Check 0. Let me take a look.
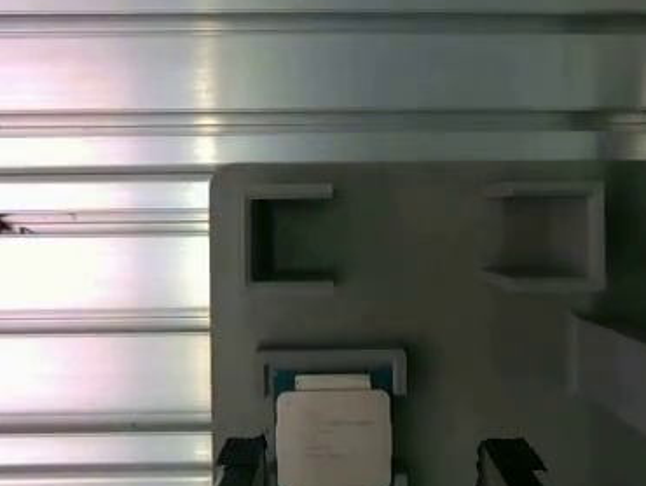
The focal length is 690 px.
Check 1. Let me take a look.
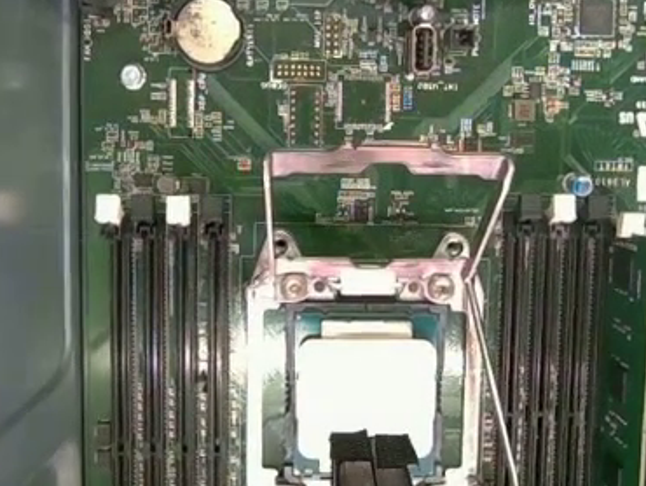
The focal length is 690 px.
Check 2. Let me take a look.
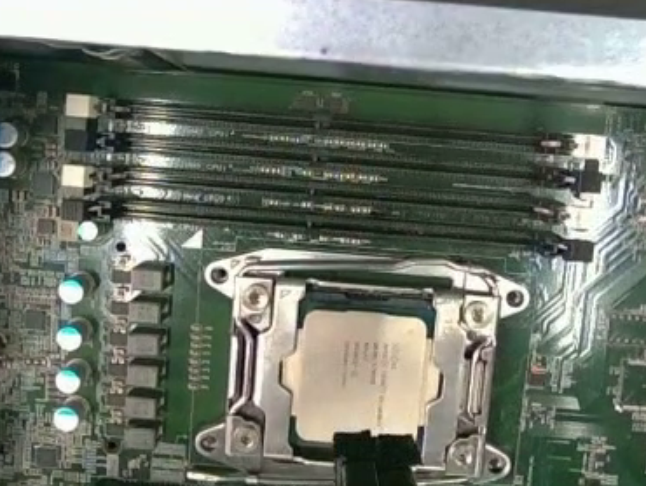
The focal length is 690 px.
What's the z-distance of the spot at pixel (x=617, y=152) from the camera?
It's 21.7 centimetres away.

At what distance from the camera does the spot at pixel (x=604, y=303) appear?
It's roughly 22.5 centimetres from the lens.

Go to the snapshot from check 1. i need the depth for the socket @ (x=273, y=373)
Around 22.8 centimetres.

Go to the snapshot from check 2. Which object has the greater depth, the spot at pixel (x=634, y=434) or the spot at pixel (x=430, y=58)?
The spot at pixel (x=634, y=434) is more distant.

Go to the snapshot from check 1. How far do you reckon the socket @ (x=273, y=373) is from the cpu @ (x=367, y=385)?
My estimate is 3.1 centimetres.

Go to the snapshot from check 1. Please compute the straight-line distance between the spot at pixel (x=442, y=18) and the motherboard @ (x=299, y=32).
They're about 4.6 centimetres apart.

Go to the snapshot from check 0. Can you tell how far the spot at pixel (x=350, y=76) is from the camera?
The spot at pixel (x=350, y=76) sits about 27.2 centimetres away.

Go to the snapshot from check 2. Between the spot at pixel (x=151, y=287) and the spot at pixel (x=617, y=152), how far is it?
Approximately 15.4 centimetres.

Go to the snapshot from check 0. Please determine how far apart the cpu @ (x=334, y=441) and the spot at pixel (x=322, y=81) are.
It's about 13.8 centimetres.

